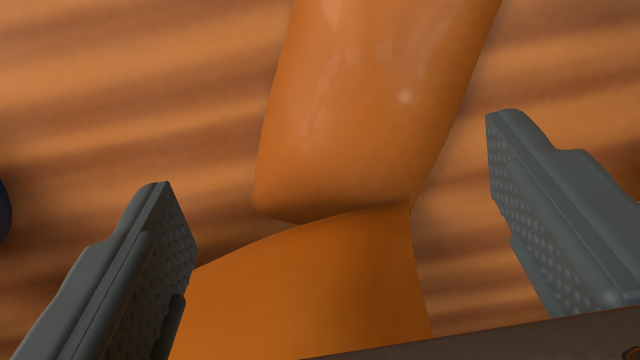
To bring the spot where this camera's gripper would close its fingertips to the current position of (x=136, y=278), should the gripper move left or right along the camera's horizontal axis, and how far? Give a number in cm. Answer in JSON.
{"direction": "left", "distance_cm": 4.6}

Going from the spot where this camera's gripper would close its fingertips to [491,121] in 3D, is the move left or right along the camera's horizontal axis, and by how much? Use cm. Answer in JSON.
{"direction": "right", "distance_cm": 4.3}

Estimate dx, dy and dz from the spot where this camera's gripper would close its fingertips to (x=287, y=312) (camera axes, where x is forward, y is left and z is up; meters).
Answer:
(0.069, 0.018, -0.057)

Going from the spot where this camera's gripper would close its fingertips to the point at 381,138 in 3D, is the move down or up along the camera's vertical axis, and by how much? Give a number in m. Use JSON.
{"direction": "up", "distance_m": 0.026}

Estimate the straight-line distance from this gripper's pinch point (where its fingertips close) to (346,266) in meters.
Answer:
0.101

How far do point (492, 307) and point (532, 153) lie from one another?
0.299 m

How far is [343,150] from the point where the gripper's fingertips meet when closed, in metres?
0.141

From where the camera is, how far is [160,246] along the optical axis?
0.452ft

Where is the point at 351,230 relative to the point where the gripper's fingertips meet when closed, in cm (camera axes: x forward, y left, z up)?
(12.6, -1.4, -2.6)

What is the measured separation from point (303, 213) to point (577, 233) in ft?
0.805

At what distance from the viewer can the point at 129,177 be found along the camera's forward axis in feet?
1.080

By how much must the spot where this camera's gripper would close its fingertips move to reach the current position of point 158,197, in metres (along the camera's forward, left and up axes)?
(-0.010, 0.050, -0.003)

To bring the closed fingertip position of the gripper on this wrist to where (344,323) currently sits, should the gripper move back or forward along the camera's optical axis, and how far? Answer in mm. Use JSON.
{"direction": "forward", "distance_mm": 58}

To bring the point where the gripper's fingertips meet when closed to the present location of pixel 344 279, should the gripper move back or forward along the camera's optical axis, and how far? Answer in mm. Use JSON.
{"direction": "forward", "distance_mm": 82}

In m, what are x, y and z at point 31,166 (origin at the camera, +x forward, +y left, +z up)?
(0.325, 0.188, 0.009)

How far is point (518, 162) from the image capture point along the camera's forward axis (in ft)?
0.380

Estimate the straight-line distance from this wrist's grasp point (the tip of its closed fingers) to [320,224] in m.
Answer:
0.145

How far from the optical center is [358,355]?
0.214 ft

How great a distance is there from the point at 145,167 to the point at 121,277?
0.741 ft

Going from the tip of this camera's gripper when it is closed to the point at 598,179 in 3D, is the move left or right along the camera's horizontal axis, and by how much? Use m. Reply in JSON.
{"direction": "right", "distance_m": 0.054}
